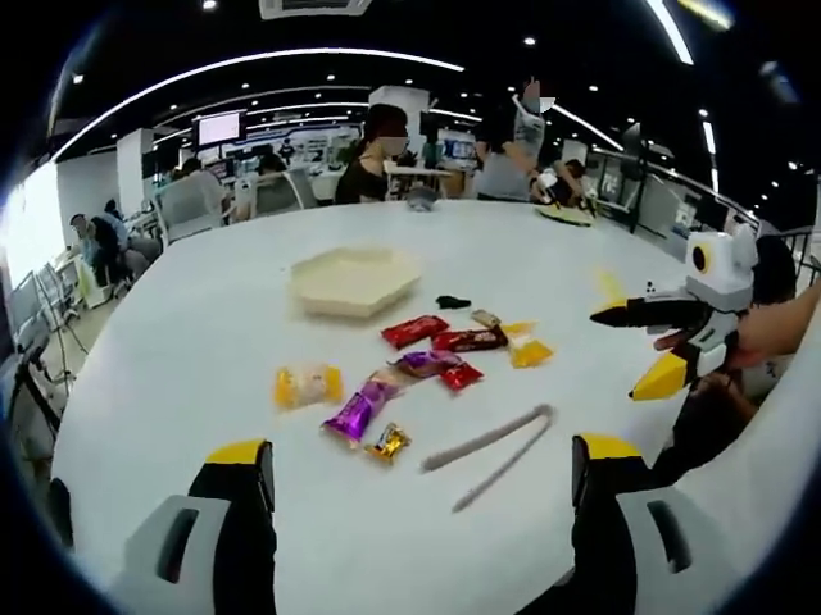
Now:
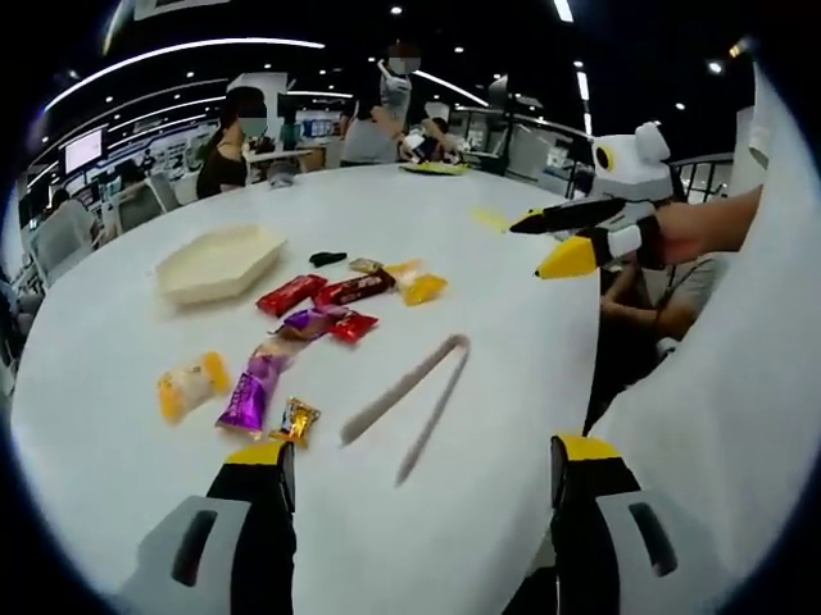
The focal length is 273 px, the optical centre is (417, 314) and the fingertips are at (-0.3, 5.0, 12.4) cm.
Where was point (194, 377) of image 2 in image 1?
[312, 382]
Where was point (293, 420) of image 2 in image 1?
[388, 441]
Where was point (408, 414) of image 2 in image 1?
[482, 462]
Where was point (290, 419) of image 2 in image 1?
[386, 440]
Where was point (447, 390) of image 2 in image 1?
[521, 450]
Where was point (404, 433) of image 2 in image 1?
[473, 476]
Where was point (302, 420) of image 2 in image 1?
[395, 443]
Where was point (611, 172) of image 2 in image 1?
[705, 275]
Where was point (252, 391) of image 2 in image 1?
[361, 409]
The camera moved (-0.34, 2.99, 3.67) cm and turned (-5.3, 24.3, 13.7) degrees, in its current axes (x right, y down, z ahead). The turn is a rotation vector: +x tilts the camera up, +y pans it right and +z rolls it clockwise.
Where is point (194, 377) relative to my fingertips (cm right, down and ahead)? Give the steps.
Same point in image 1: (312, 382)
Lens distortion: too large to triangulate
Estimated depth ≈ 15.8 cm
Right of the camera ≈ -17.8 cm
Down from the camera ≈ 5.0 cm
From the fingertips = (right, down, depth) − fingertips = (-17.8, 5.0, 15.8) − (-0.3, 5.0, 12.4) = (-17.5, 0.0, 3.4) cm
Between the fingers? no
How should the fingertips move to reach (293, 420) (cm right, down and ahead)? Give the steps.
Same point in image 1: (388, 441)
Lens distortion: noticeable, but triangulation still works here
With the camera's turn undone = (388, 441) rotated by (5.3, -24.3, -13.7) degrees = (296, 442)
Disparity in y = 442 − 420 = 22 px
Pixels from centre = 442 − 314 = 128 px
Depth = (focal length × move down − pixels from centre × move ahead) / disparity = (273 × 2.99 − 128 × 3.67) / 22 = (816.27 − 469.76) / 22 = 346.51 / 22 = 15.8 cm
Right of the camera ≈ -8.4 cm
Down from the camera ≈ 7.0 cm
From the fingertips = (right, down, depth) − fingertips = (-8.4, 7.0, 15.8) − (-0.3, 5.0, 12.4) = (-8.1, 2.0, 3.4) cm
Between the fingers? no
